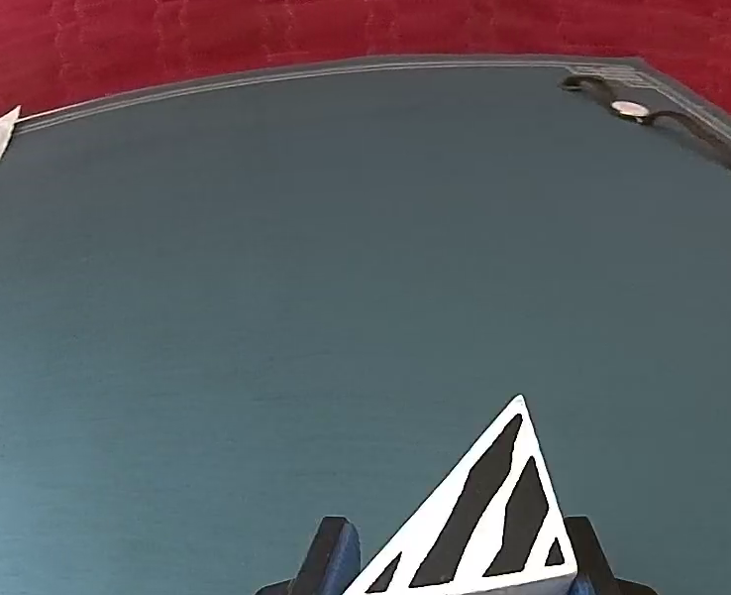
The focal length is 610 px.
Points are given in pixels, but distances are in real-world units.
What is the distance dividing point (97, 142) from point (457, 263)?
1.022ft

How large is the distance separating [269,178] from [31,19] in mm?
359

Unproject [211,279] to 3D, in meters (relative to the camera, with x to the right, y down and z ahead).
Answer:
(-0.071, -0.009, 0.278)

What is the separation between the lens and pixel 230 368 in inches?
9.05

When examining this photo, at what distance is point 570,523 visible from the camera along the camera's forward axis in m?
0.103

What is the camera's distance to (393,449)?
0.641 feet

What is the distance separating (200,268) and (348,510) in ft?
0.498

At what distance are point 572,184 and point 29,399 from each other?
0.995ft

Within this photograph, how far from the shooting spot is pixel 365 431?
7.93 inches

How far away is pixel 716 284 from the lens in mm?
264

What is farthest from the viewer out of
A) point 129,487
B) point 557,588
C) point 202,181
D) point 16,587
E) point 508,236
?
point 202,181

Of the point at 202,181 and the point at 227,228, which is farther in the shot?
the point at 202,181

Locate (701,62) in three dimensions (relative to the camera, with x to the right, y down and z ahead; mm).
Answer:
(377, -288, 602)

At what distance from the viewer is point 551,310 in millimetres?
249

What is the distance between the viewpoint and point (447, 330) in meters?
0.241

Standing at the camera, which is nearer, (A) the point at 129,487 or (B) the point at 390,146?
(A) the point at 129,487

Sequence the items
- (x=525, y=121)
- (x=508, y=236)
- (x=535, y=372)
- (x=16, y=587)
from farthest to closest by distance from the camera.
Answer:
(x=525, y=121) > (x=508, y=236) > (x=535, y=372) > (x=16, y=587)

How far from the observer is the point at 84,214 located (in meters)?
0.341

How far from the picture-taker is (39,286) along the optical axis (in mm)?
285

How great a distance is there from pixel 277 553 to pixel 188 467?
0.046m

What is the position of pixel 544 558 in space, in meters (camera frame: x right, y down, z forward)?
(0.029, 0.044, 0.093)

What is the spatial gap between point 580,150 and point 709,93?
0.384 metres

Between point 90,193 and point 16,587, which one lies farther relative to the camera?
point 90,193
